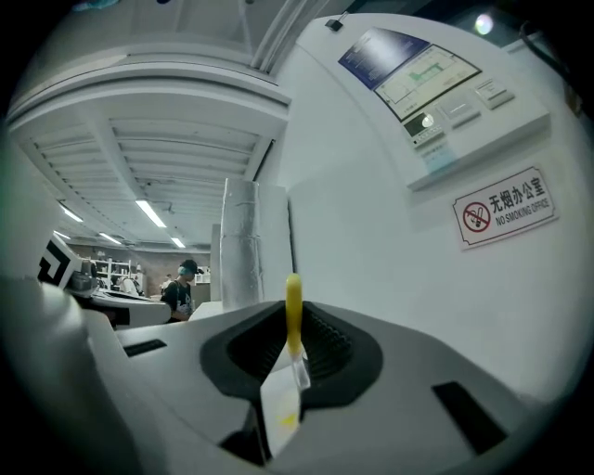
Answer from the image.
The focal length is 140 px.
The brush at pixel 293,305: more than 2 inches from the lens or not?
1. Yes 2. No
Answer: 1. Yes
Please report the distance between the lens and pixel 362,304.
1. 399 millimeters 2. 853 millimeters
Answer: 1. 399 millimeters
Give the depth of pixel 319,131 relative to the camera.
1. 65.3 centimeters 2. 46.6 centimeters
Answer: 1. 65.3 centimeters
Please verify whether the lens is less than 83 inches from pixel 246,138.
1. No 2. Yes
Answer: 2. Yes
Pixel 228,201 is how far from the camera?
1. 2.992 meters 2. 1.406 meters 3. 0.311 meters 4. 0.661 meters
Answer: 4. 0.661 meters
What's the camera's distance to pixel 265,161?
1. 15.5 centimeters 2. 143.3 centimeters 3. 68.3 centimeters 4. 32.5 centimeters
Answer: 2. 143.3 centimeters
